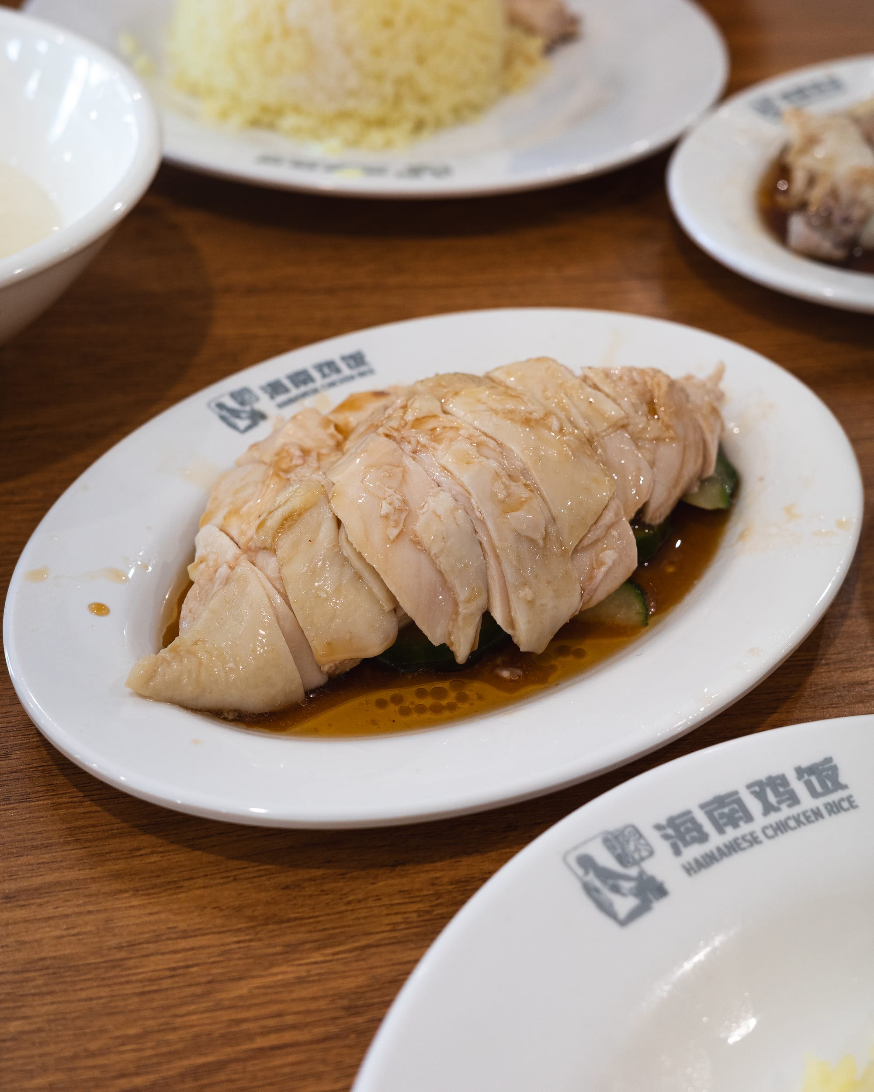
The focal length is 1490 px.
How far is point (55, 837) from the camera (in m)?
0.369
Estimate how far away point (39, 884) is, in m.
0.359
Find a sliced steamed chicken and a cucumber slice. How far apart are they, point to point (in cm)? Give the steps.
Sliced steamed chicken: pixel (429, 524), depth ≈ 37.7 cm
Cucumber slice: pixel (438, 654), depth ≈ 40.0 cm
Offset in the image plane ≈ 3.5 cm
Depth offset = 40.0 - 37.7 = 2.3 cm
Total distance = √(offset in the image plane² + depth offset²) = √(3.5² + 2.3²) = 4.2 cm
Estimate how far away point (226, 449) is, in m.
0.449
